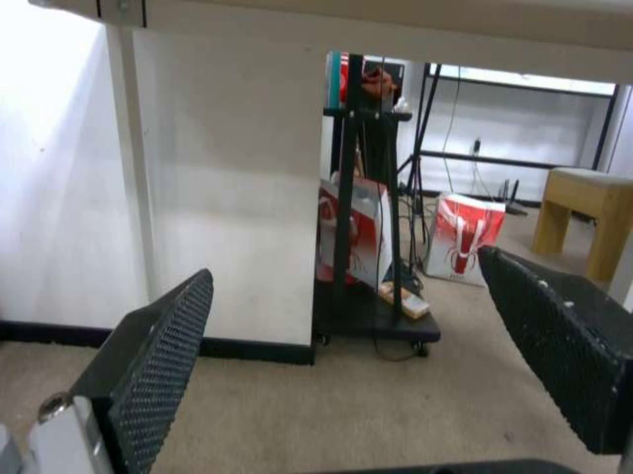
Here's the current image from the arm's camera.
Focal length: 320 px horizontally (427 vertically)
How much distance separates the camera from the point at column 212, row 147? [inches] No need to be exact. I'd estimate 32 inches.
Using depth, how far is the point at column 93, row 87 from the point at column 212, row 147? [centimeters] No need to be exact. Somewhere around 30 centimeters.
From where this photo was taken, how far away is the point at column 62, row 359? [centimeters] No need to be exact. Approximately 90 centimeters.
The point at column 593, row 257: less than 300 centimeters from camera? Yes.
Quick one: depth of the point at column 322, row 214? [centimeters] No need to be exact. Approximately 106 centimeters.
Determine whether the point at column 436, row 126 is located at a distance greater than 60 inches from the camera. Yes.
